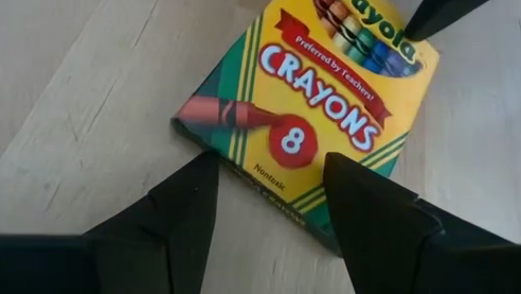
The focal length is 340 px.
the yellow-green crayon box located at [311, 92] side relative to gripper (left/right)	right
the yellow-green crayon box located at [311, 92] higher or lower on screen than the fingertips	higher
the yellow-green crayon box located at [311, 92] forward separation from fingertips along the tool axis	0.013 metres
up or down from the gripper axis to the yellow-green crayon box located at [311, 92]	up
